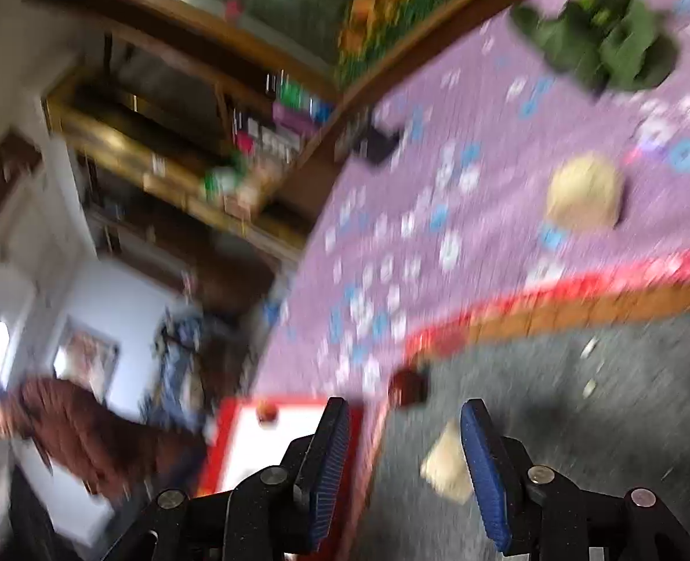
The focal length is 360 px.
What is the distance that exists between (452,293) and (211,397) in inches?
147.05

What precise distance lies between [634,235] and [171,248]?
404.0 centimetres

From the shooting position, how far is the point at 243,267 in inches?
157.14

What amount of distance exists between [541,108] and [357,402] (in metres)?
0.272

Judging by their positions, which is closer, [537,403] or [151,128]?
[537,403]

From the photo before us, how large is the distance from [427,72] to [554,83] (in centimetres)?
34.6

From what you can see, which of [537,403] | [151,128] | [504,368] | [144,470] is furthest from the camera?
[151,128]

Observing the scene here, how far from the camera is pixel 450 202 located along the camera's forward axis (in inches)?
10.80

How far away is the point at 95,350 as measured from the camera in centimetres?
400.3

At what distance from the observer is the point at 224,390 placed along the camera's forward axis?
3343mm

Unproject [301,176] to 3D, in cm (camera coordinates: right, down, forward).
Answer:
(-20.7, -47.6, 159.2)

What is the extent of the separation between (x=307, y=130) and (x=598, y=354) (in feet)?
5.030

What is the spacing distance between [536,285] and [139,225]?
13.412ft

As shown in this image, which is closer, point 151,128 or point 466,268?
point 466,268

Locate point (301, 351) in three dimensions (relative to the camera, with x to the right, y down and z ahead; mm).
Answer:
(-49, 78, 388)

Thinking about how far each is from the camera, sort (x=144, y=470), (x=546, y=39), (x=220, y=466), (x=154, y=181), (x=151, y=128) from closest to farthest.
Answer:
(x=546, y=39) → (x=220, y=466) → (x=144, y=470) → (x=151, y=128) → (x=154, y=181)

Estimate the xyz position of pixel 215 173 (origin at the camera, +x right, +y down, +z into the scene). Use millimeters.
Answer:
(-768, -632, 1940)

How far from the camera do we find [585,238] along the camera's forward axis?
0.487ft

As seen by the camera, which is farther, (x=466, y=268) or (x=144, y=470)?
(x=144, y=470)

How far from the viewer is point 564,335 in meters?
0.130

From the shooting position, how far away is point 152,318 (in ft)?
14.984

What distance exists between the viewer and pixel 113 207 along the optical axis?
3291mm

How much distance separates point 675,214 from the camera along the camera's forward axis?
0.106m
